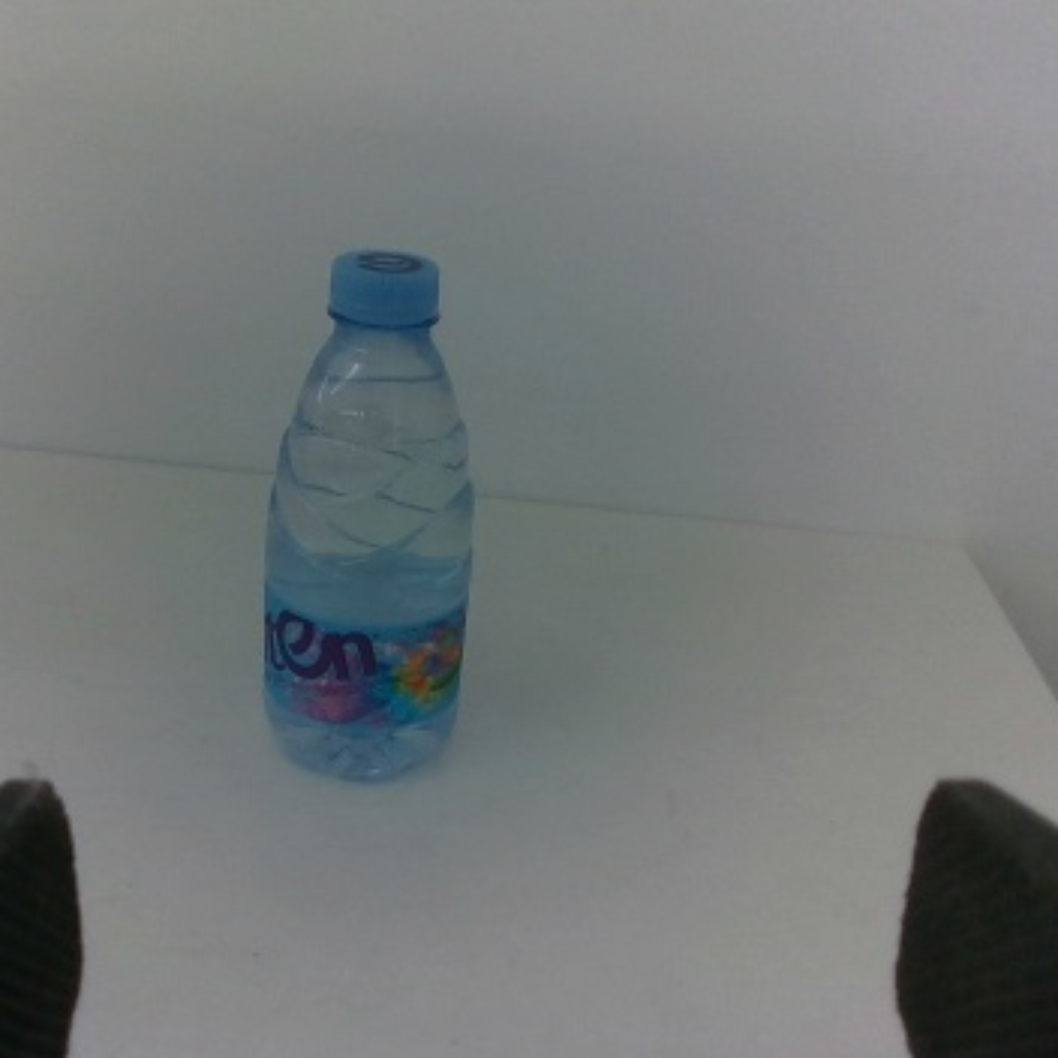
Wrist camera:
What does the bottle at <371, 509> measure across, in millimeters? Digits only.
61
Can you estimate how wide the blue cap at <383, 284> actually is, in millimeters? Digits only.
30
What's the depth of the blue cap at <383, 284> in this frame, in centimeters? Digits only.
38.0
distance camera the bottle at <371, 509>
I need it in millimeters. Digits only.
400
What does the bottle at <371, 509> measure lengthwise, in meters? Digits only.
0.165
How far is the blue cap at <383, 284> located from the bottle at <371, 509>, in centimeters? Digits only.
6.6
